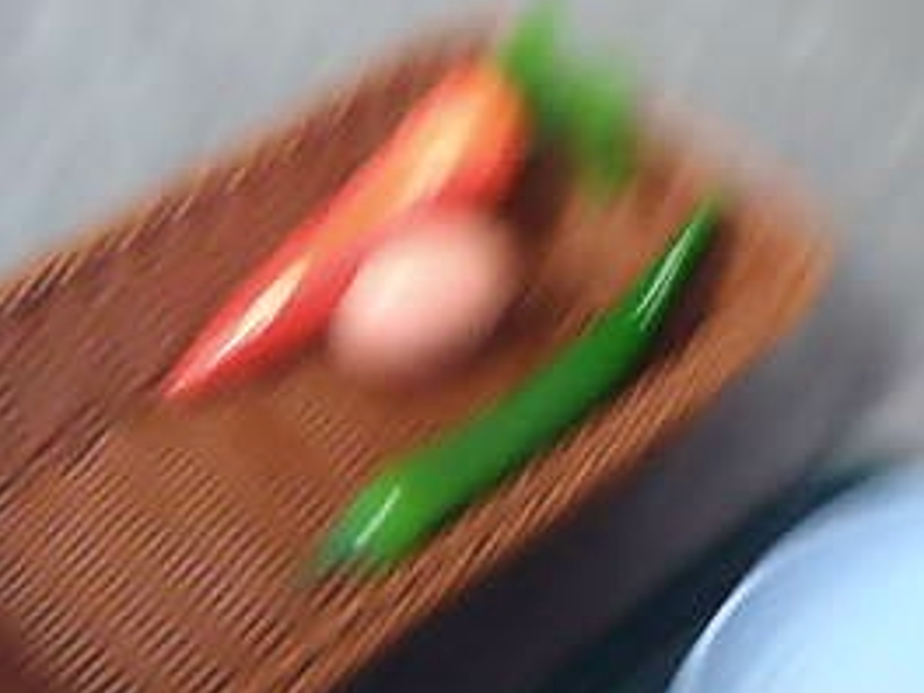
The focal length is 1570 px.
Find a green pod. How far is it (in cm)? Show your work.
Pixel: (435, 481)
Opposite edges: (332, 569), (698, 264)
Size in the image = √((698 − 332)² + (569 − 264)²) = 476 px
True size ≈ 15.1 cm
Depth = focal length × true size / size in the image = 1570 × 15.1 / 476 = 49.8 cm
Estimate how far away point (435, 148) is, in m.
0.534
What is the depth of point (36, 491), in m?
0.511
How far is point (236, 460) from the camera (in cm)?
51.7
